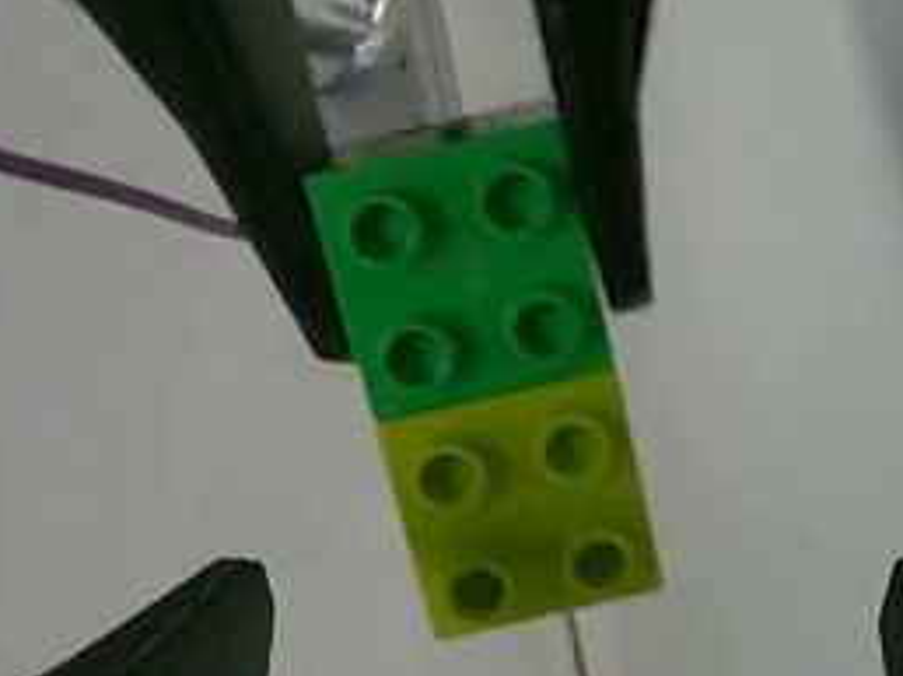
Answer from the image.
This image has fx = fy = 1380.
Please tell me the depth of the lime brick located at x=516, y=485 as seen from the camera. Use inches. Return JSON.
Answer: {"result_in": 6.9}
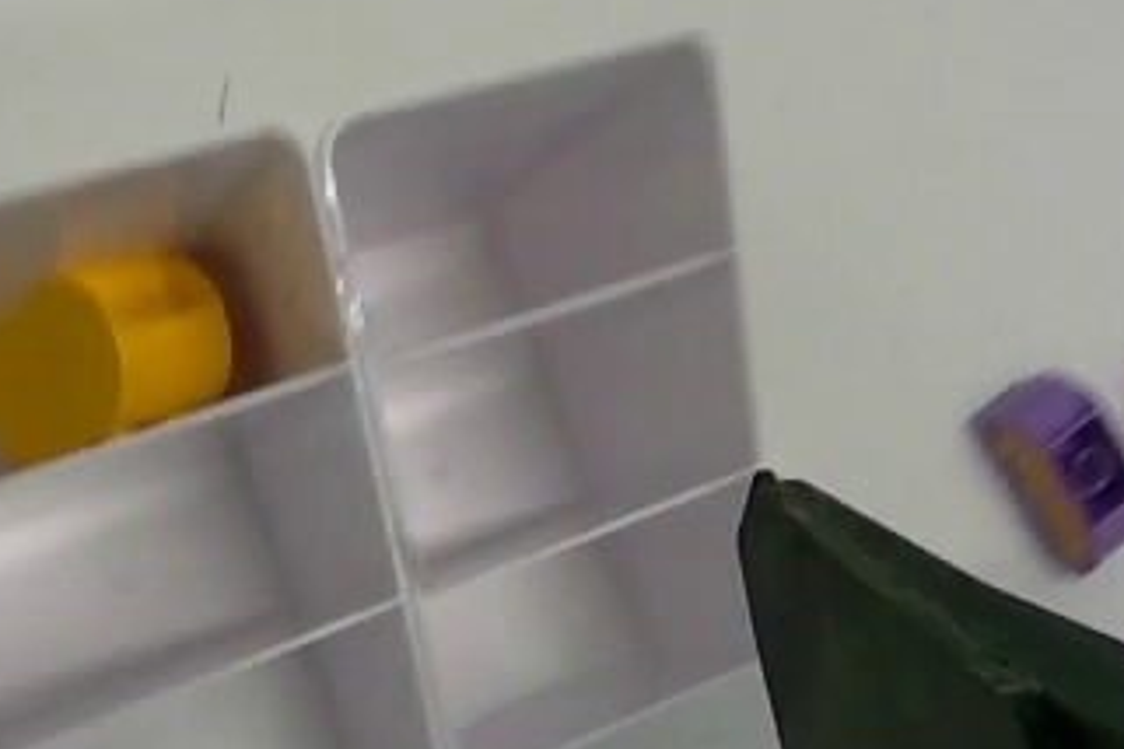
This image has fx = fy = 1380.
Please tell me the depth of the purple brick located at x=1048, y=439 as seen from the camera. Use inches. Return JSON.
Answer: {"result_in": 17.6}
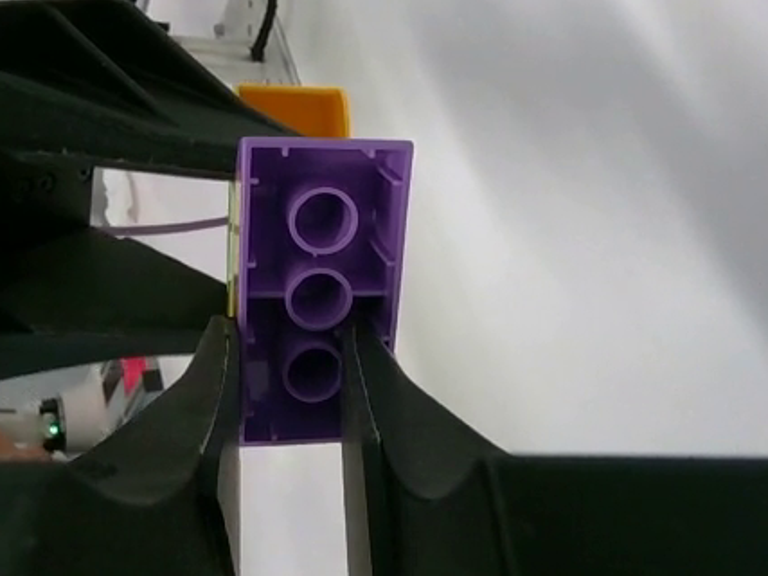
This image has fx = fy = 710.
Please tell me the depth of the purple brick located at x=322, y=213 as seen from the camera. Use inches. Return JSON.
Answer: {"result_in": 5.6}
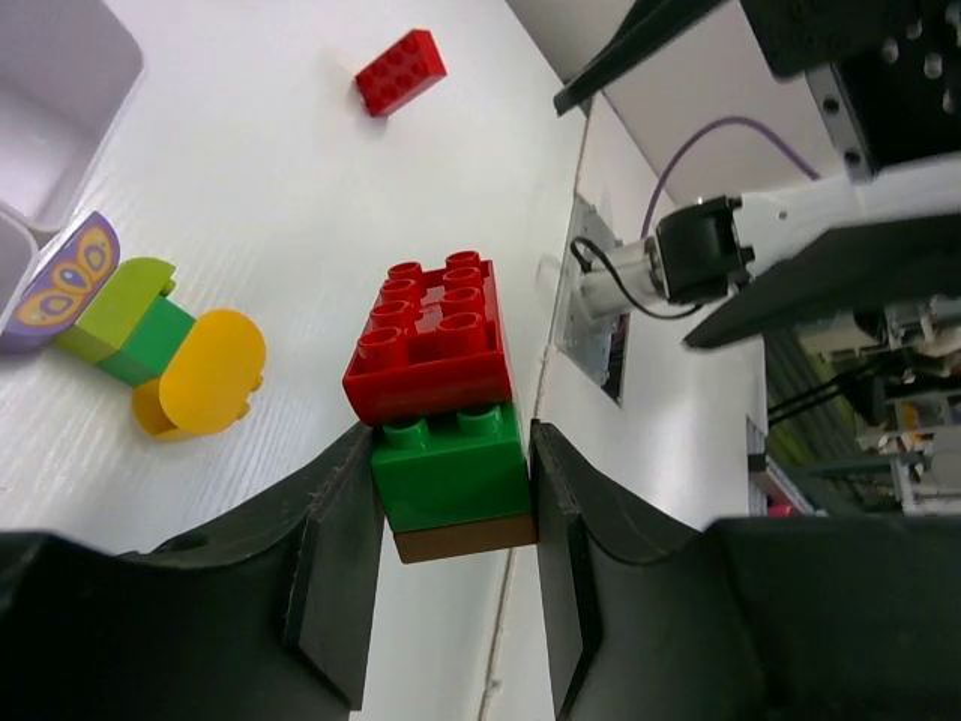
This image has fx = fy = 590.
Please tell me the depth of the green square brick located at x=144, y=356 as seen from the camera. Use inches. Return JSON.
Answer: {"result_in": 9.8}
